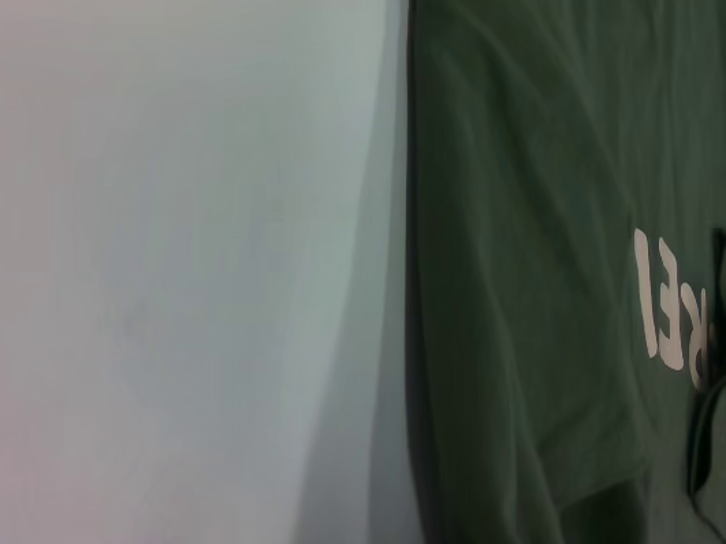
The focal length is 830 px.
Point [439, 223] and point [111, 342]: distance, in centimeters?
~9.3 centimeters.
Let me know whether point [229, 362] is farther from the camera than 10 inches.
No.
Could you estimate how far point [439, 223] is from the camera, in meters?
~0.202 meters.
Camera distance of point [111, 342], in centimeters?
~13.5 centimeters.
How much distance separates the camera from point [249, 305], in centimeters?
~16.0 centimeters.
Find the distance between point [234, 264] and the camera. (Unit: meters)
~0.158 meters.
